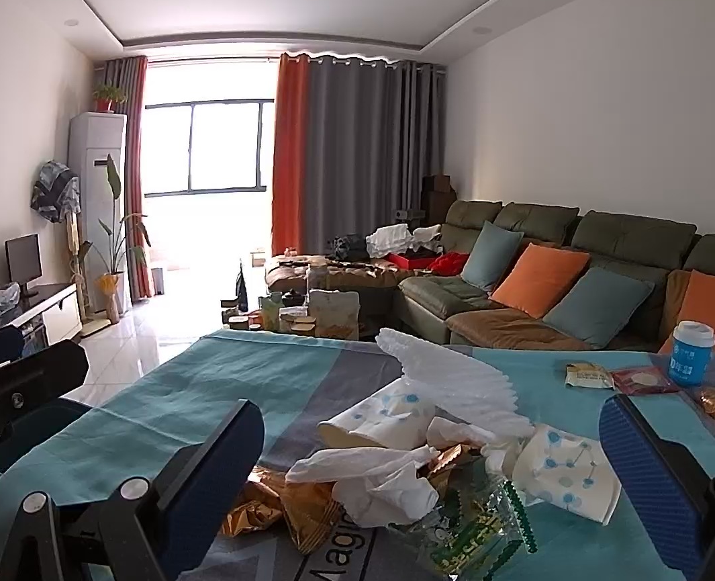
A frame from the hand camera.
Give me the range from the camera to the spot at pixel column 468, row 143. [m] 3.44
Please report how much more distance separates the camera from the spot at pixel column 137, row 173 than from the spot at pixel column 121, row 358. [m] 0.95
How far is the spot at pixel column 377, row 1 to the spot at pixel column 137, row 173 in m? 2.51
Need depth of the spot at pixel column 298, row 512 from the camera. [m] 0.23
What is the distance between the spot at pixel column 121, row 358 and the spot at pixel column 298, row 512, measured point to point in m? 2.63
